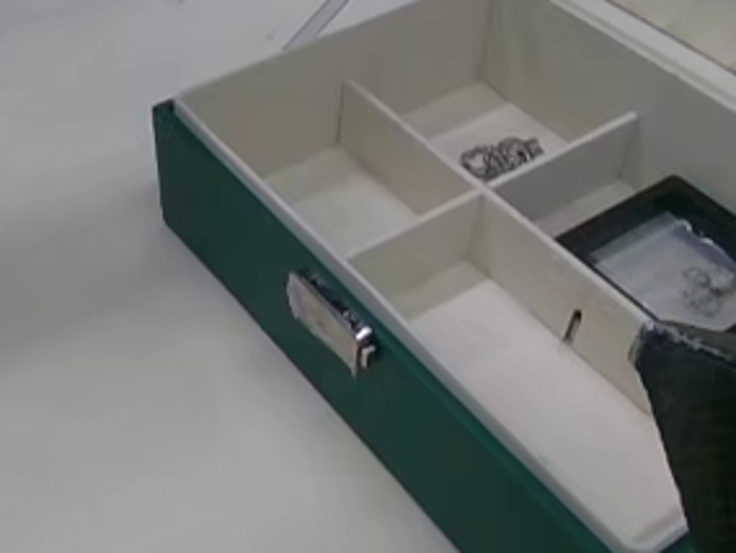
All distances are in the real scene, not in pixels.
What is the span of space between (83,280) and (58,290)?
10 millimetres

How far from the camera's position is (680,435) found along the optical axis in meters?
0.10

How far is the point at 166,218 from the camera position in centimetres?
38.1

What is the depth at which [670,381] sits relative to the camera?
105 millimetres

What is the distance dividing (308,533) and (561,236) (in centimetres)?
13.9

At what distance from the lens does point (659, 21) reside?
39.9 cm

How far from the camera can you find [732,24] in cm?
37.8

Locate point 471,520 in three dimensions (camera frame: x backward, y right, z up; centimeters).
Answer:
(-28.5, 2.7, -6.7)

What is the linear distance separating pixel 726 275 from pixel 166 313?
19.3 cm

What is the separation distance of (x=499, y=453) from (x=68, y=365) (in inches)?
6.03

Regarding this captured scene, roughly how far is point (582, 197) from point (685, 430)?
12.07 inches

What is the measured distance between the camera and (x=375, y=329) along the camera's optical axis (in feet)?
0.93

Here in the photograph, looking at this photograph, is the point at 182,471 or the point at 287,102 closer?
the point at 182,471

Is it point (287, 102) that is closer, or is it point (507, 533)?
point (507, 533)

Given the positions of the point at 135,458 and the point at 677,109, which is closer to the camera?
the point at 135,458

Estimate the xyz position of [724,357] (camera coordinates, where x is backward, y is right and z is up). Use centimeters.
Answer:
(-9.5, 3.1, -0.7)

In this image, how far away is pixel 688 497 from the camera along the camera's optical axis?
0.10m

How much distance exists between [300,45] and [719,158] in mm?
154

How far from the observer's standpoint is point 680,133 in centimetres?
38.5

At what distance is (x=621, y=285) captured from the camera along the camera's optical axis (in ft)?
1.18

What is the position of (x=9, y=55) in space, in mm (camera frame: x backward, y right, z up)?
(-451, -167, 103)
